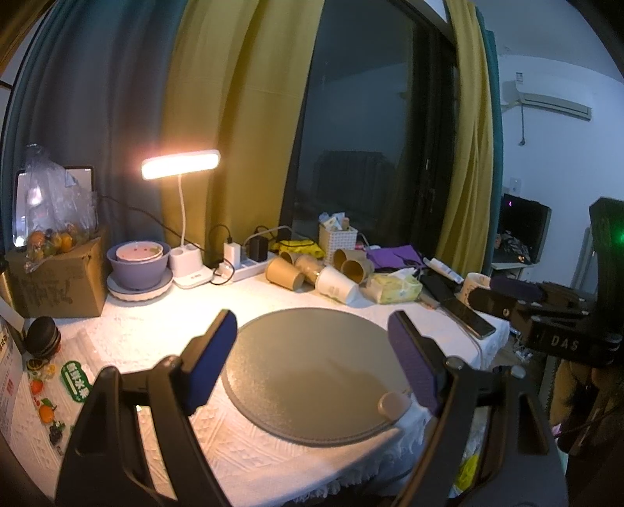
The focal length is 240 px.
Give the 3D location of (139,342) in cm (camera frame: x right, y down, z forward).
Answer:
(-30.3, 15.9, 32.2)

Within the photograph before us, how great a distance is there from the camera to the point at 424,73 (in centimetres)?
100.1

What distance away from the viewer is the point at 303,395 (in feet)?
0.965

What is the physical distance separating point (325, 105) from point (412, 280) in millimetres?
664

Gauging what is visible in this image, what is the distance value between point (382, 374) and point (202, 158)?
502mm

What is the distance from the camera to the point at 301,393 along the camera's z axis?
11.71 inches

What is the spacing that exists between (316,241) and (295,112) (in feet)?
1.551

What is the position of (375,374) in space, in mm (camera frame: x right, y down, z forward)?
(110, 203, 353)

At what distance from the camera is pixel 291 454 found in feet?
0.665

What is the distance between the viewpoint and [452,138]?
1.046m

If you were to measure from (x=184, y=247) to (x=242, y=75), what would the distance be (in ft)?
1.496

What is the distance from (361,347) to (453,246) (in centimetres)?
107.5

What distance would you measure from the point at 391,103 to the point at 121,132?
46.91 inches

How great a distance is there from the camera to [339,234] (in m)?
0.726

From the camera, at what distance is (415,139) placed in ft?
3.844

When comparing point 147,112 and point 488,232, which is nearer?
point 147,112

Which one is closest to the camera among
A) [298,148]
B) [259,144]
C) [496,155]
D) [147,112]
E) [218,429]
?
[218,429]

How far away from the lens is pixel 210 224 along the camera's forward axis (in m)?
0.588

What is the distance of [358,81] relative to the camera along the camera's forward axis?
0.821 meters

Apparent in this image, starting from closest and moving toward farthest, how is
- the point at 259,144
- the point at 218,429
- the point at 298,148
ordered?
the point at 218,429 → the point at 259,144 → the point at 298,148

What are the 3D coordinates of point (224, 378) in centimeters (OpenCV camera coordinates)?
(-12.6, 18.5, 30.1)

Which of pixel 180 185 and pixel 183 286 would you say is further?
pixel 183 286

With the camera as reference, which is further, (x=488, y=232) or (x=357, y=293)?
(x=488, y=232)
